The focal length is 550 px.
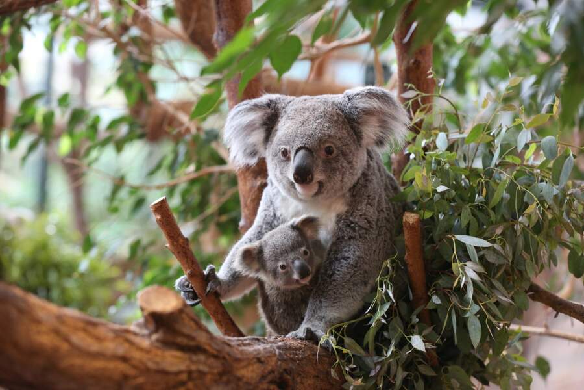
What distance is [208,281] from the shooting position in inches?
99.8

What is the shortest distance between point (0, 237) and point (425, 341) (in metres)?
6.16

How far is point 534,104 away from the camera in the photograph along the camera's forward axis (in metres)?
3.09

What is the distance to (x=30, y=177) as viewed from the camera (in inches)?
436

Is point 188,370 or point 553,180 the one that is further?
point 553,180

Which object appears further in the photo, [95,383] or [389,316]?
[389,316]

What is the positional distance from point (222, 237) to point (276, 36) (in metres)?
3.83

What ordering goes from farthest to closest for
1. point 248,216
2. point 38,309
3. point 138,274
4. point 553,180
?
1. point 138,274
2. point 248,216
3. point 553,180
4. point 38,309

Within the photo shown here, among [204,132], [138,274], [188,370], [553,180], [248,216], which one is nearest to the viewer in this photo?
[188,370]

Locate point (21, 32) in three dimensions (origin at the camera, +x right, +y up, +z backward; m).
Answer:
(-1.65, 0.98, -3.34)

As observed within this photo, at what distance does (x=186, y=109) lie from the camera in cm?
592

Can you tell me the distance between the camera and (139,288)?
3.95m

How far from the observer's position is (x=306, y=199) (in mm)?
2670

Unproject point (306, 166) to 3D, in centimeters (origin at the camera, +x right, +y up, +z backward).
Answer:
(7, 13, -246)

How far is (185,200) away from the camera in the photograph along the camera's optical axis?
4.20m

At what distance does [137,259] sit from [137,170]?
5762mm

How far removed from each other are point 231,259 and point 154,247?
4.87 meters

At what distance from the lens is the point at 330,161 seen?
2.59 m

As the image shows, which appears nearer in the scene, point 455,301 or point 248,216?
point 455,301

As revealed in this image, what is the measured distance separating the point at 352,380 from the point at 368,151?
1215 millimetres

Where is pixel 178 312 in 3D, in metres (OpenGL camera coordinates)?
(-0.31, -0.32, -1.50)

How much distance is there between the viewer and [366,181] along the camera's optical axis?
2727 mm

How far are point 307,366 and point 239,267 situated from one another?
29.9 inches
